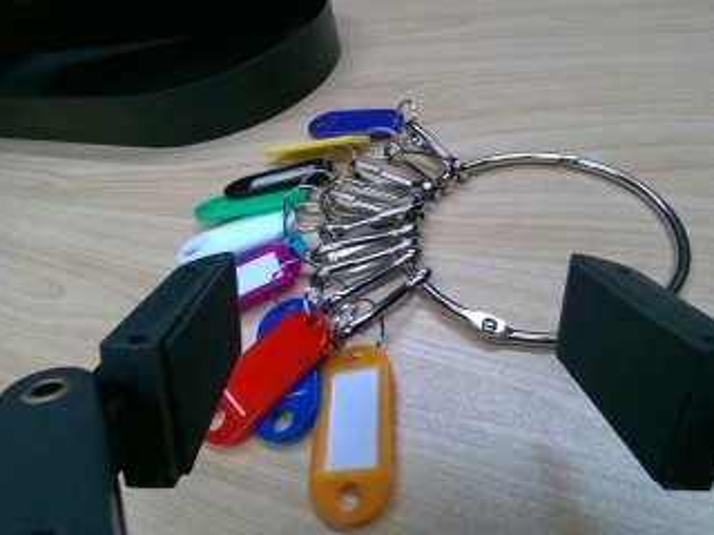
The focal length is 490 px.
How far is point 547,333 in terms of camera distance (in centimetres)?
13.8

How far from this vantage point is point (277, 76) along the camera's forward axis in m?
0.239

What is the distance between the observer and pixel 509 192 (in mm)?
179

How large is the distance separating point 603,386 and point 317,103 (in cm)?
20.7

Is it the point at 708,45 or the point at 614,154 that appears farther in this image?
the point at 708,45

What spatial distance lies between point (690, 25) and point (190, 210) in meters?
0.251

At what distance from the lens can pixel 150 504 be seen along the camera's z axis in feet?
0.418

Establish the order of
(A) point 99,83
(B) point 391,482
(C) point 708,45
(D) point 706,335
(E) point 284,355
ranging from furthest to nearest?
(A) point 99,83
(C) point 708,45
(E) point 284,355
(B) point 391,482
(D) point 706,335

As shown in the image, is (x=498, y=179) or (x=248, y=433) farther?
(x=498, y=179)

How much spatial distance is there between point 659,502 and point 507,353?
48 mm

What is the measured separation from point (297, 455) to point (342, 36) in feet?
0.850

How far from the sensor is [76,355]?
0.167m

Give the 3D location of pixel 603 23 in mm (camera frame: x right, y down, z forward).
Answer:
(128, -126, 248)

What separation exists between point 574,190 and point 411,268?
0.068 meters

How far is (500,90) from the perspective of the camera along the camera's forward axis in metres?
0.225

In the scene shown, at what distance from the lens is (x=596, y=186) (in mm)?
172

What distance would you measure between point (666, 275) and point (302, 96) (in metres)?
0.189

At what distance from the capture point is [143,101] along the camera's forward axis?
0.231 metres

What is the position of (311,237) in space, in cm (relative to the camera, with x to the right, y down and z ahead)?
(-1.7, -1.1, 18.2)

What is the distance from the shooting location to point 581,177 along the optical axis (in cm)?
17.7

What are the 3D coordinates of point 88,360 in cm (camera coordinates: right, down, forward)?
(-9.2, 3.2, 16.5)

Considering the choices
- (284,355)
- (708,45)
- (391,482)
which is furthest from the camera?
(708,45)

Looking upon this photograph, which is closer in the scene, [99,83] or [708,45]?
[708,45]
